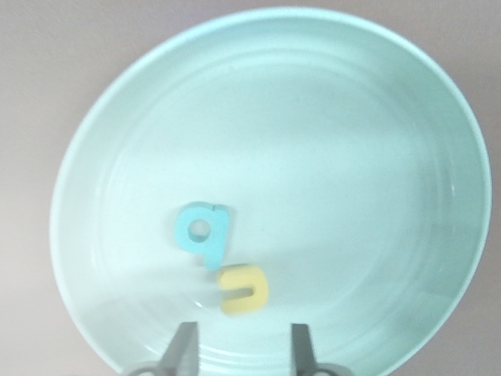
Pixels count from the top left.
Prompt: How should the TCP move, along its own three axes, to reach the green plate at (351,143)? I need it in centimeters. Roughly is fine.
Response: Right 5 centimeters, up 9 centimeters, forward 3 centimeters

